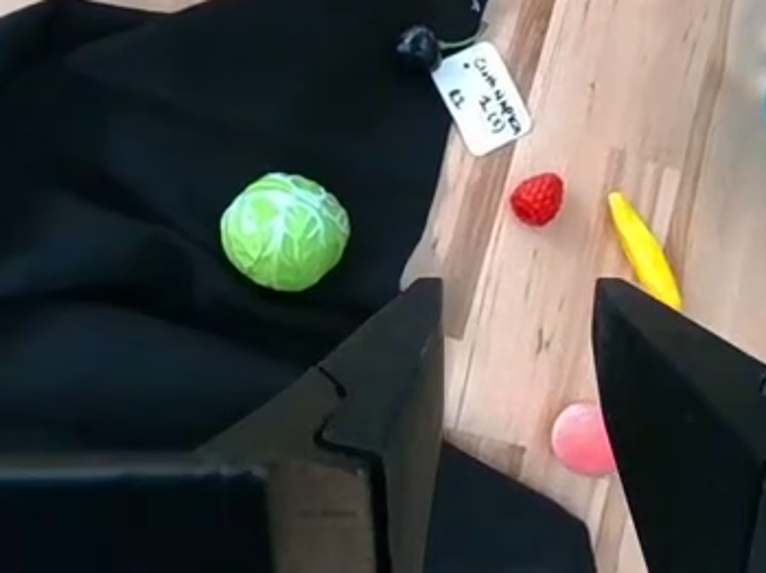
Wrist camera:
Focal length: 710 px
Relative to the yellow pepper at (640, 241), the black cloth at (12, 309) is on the left in the image.
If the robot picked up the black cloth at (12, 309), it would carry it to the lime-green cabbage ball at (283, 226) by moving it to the right in the frame.
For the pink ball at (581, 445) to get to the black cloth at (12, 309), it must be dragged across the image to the left.
